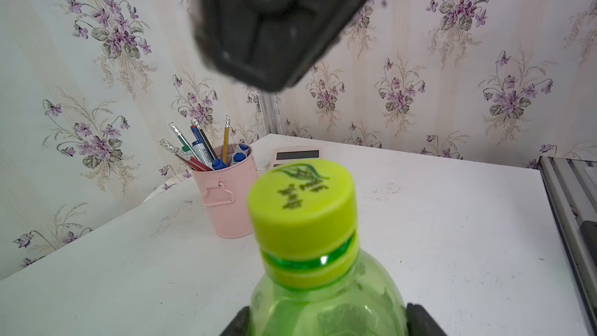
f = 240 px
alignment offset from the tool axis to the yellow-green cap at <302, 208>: 0 inches to the left / 2 inches up
